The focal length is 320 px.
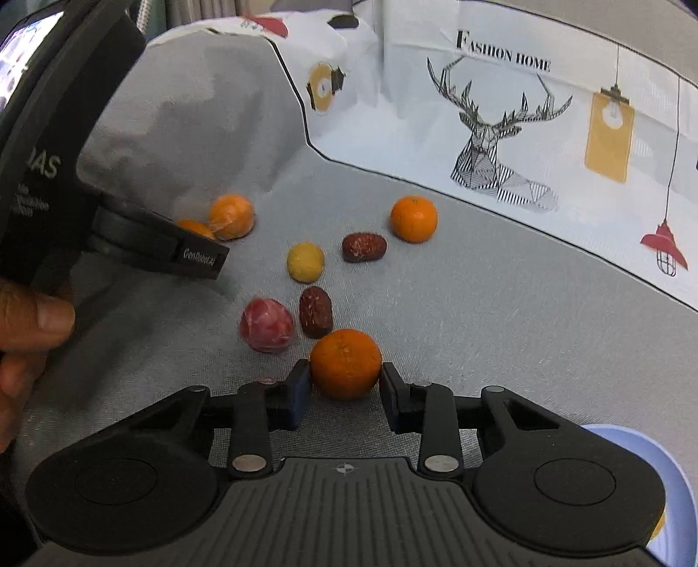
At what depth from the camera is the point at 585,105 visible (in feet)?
0.871

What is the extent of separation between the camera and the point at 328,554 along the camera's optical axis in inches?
1.42

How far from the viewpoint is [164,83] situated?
187 mm

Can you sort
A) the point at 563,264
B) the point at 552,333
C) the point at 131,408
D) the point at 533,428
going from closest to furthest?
the point at 533,428 < the point at 131,408 < the point at 552,333 < the point at 563,264

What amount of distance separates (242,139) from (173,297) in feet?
0.510

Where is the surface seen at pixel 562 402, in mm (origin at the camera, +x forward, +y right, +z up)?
(160, 133, -68)

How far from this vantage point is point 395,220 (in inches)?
9.84

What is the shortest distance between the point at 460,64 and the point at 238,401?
1.435 ft

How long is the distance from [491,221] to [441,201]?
0.169 ft

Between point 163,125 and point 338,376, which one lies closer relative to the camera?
point 338,376

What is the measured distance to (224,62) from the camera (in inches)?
8.72

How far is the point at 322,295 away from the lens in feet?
0.654

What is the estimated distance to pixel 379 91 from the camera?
0.390m

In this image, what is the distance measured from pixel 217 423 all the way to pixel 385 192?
270 millimetres

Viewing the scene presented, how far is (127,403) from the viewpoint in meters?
0.161

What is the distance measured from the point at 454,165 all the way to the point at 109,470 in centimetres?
37.8

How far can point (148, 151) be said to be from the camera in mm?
194

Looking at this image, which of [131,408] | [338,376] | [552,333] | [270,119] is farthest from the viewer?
[270,119]

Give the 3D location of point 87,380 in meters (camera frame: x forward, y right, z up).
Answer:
(0.168, -0.180, -0.061)

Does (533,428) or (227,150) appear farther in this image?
(227,150)

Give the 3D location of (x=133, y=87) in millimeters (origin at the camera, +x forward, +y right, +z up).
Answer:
(170, -160, 155)

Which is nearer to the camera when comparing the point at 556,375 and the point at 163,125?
the point at 556,375

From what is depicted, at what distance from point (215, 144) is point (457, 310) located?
0.236 metres
